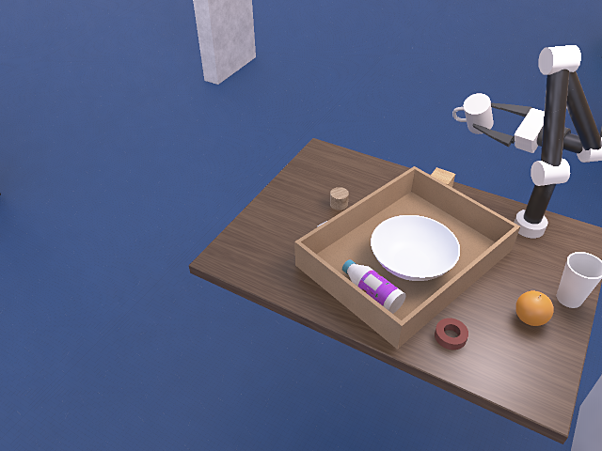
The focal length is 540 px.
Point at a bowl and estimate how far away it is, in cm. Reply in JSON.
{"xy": [415, 247], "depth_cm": 124.3}
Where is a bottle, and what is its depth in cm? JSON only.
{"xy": [374, 286], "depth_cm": 110.3}
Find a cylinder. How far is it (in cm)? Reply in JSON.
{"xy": [339, 198], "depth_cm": 132.7}
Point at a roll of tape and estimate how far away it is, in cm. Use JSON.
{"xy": [449, 340], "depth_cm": 104.2}
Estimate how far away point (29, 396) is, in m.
1.764
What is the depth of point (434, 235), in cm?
123.6
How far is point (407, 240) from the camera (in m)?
1.252
